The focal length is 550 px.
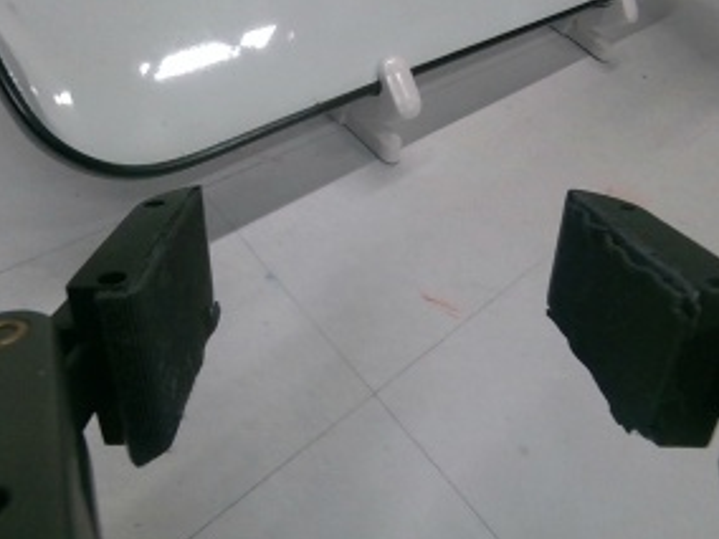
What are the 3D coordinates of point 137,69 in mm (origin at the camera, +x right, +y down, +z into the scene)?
(-59, -53, 146)

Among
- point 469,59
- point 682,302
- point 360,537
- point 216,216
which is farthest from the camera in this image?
point 469,59

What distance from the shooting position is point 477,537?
0.143 metres

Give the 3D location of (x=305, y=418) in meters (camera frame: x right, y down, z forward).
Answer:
(-0.015, 0.041, 0.151)

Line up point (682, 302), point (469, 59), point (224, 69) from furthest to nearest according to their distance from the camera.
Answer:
point (469, 59)
point (224, 69)
point (682, 302)

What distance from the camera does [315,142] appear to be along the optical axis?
0.215 meters

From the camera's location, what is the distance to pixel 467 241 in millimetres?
204

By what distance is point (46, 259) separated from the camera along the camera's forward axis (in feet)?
0.523

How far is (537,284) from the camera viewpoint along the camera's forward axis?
20.1cm

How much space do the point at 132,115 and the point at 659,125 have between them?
0.257 metres

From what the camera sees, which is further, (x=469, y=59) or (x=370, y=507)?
(x=469, y=59)

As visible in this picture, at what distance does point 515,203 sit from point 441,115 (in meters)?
0.054

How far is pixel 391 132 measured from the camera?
212 mm

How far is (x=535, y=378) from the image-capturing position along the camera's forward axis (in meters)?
0.177

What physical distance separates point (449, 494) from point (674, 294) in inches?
3.66

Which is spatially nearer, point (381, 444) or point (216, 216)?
point (381, 444)

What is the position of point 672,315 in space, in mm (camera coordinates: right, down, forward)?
(44, 6, 78)

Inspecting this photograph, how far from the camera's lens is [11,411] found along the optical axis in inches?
2.43

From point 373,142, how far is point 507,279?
0.073 metres

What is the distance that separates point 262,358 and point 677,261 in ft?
0.361

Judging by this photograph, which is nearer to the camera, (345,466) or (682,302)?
(682,302)

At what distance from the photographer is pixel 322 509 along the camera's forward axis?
0.453 ft

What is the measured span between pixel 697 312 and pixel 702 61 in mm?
335
